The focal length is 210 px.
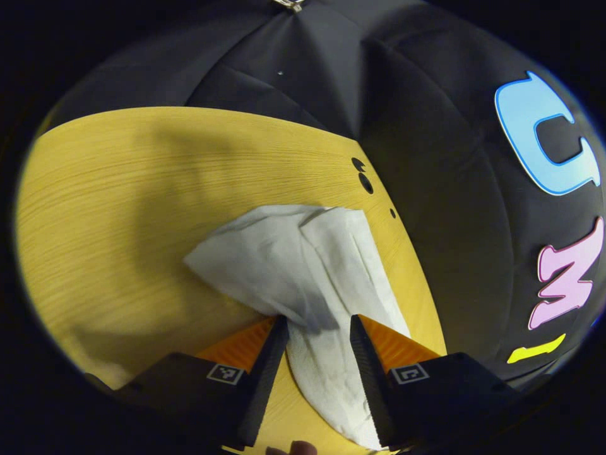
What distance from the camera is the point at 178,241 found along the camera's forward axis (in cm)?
11.5

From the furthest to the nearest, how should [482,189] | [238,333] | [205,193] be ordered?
[482,189]
[205,193]
[238,333]

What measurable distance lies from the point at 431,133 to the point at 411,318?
432 mm

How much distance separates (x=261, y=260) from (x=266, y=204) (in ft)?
0.21

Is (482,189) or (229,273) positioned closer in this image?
(229,273)

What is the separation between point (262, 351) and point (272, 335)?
0.062ft

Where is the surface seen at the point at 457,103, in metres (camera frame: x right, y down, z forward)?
(0.294, -0.283, 0.232)

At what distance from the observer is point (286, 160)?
234mm

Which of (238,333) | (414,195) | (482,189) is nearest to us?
(238,333)

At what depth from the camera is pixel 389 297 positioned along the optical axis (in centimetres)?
26.5

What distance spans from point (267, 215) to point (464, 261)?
49.6cm

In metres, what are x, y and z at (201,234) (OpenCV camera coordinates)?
(-0.071, 0.005, 0.129)

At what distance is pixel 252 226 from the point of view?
5.98 inches

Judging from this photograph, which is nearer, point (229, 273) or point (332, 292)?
point (229, 273)

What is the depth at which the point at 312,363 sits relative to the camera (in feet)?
0.43

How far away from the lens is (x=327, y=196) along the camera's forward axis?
0.27 meters

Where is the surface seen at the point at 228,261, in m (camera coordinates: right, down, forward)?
(-0.051, 0.026, 0.130)

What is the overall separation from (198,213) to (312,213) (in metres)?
0.12

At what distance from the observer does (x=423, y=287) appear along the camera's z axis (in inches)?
17.39

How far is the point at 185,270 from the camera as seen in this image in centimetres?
11.1

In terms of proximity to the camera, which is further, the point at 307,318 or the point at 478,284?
the point at 478,284

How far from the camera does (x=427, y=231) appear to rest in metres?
0.44

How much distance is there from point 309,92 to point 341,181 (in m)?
0.29
